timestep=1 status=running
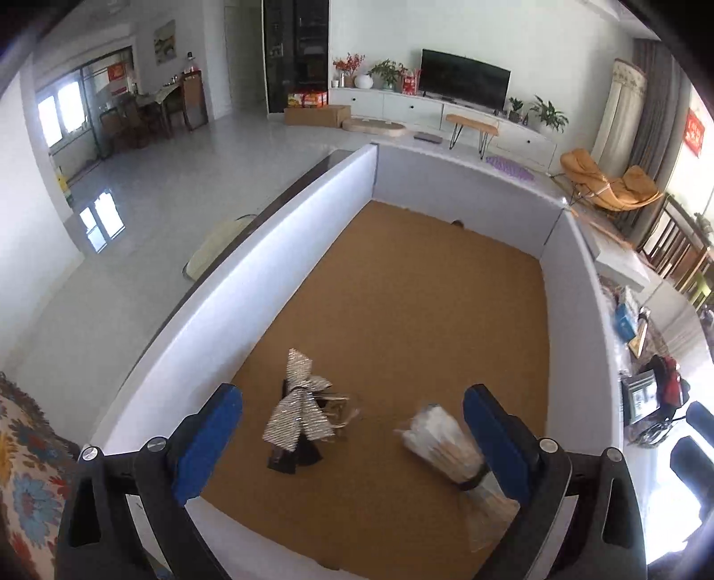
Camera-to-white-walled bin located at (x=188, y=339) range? 15.8 centimeters
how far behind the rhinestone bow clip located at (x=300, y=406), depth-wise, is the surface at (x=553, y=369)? 4.1 centimeters
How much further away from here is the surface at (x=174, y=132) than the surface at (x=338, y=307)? 255.2 centimeters
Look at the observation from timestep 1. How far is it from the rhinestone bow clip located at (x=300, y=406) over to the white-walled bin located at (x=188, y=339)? 9.3 centimeters
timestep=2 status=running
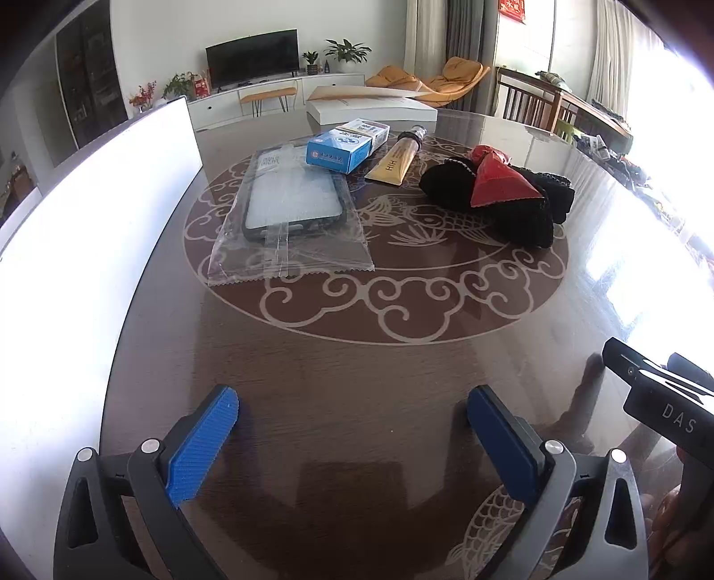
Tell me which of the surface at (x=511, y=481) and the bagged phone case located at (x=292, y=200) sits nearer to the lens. the surface at (x=511, y=481)
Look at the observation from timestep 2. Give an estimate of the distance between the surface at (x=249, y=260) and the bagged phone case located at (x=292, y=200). 5.8 centimeters
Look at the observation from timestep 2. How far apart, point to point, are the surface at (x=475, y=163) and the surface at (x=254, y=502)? 25.9 centimeters
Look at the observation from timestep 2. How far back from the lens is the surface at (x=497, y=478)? 9.0 centimeters
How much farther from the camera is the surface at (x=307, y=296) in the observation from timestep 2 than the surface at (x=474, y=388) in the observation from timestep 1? 4.7 centimeters
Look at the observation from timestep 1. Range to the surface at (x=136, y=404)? 12.4 centimeters
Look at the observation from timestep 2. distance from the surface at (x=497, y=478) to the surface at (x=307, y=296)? 13.4 centimeters
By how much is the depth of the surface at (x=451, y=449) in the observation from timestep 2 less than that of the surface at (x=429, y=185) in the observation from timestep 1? 25.0 centimeters
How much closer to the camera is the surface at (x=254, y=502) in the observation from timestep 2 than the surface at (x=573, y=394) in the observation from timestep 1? 9.5 centimeters
